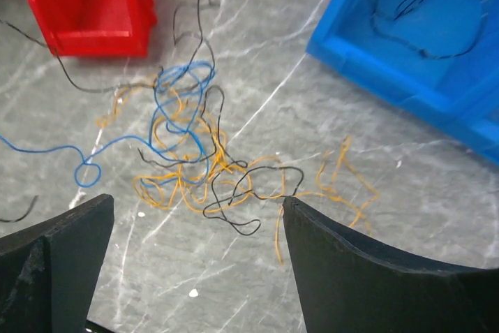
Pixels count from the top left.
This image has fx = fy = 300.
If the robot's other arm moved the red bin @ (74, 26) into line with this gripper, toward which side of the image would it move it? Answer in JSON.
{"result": "right"}

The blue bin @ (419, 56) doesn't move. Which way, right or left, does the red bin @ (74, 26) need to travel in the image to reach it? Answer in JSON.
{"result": "right"}

